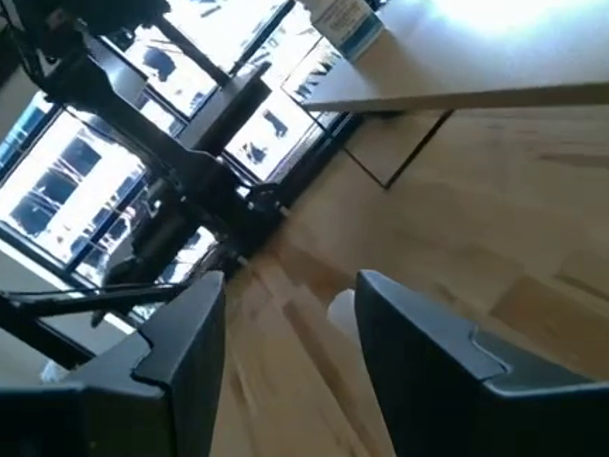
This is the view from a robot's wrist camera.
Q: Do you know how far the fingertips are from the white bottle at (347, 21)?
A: Around 39.2 centimeters.
